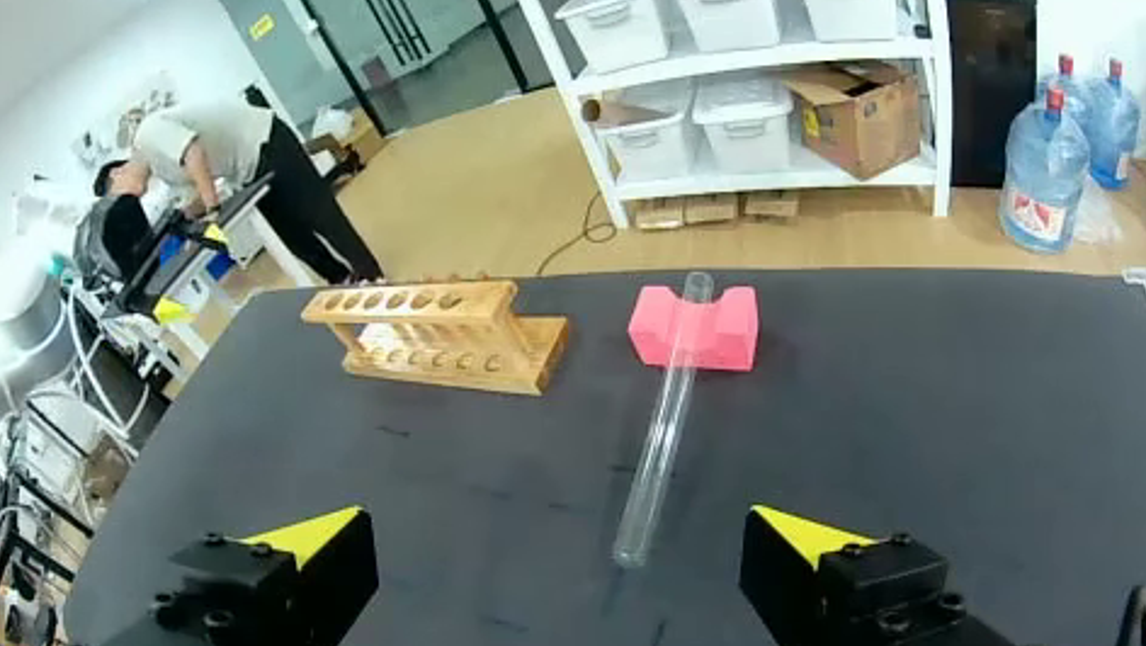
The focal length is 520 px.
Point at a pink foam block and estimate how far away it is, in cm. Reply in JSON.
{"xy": [729, 321], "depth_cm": 31.3}
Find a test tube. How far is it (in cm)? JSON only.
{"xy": [647, 496], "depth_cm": 28.4}
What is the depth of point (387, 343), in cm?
47.9
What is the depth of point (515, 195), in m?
2.354
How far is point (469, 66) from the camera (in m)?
3.505
